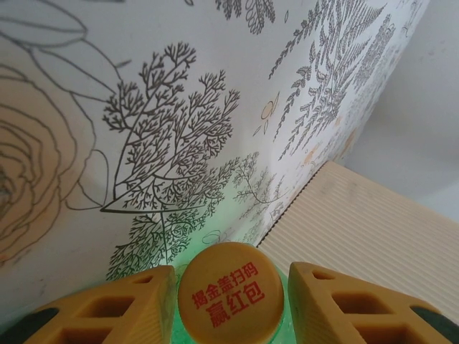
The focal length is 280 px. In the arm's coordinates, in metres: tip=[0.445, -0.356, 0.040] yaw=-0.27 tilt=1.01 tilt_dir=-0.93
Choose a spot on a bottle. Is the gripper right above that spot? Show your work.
Bottle: pixel (233, 297)
Where the gripper would land: (232, 277)
Error right in the picture ≈ -0.006 m
Error up in the picture ≈ 0.007 m (measured in the arm's xy plane; from this camera angle, the point appears below the landing spot)
Picture right, in the arm's axes = (cos(yaw), sin(yaw)) = (cos(-0.27), sin(-0.27)) = (0.964, -0.267)
Picture up, in the arm's axes = (-sin(yaw), cos(yaw)) = (0.267, 0.964)
Move = error right · picture right + error up · picture up = -0.006 · (0.964, -0.267) + 0.007 · (0.267, 0.964) = (-0.004, 0.008) m
Target = tip + move = (0.445, -0.356) + (-0.004, 0.008) = (0.441, -0.348) m
Distance to move = √((-0.004)² + 0.008²) = 0.009 m
Lined up (within 0.02 m)? 0.009 < 0.02, so yes
